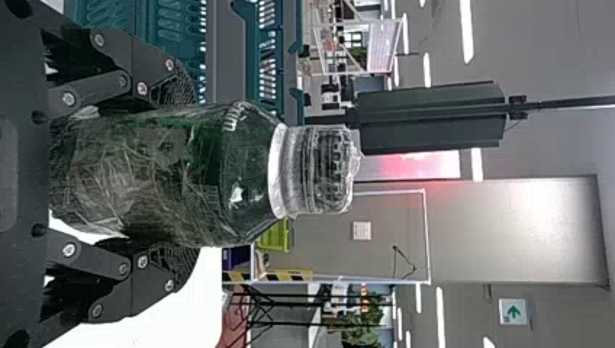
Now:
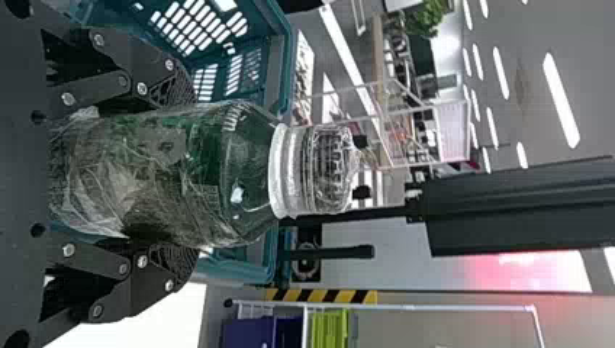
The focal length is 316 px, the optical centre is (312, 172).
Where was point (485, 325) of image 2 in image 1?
[389, 204]
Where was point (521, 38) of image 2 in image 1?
out of view
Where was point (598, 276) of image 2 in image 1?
[466, 167]
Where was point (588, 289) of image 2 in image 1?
[458, 176]
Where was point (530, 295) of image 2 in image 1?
[421, 181]
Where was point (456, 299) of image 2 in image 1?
[370, 187]
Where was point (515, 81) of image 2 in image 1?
out of view
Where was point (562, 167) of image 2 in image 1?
[461, 88]
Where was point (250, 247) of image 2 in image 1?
hidden
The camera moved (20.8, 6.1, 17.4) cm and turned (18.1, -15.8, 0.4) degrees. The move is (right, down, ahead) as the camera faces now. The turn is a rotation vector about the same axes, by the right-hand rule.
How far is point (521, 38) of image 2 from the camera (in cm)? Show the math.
In image 1: out of view, so can't triangulate
Depth: about 491.3 cm
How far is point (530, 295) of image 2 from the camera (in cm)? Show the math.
In image 1: (421, 181)
Lens distortion: small
Without the rotation = (421, 181) rotated by (-18.1, 15.8, -0.4) degrees = (545, 295)
Parallax in x = 545 - 530 = 15 px
Pixels from centre = 545 - 312 = 233 px
Depth = (focal length * move right - pixels from centre * move ahead) / parallax = (316 * 20.8 - 233 * 17.4) / 15 = (6572.8 - 4054.2) / 15 = 2518.6 / 15 = 167.9 cm
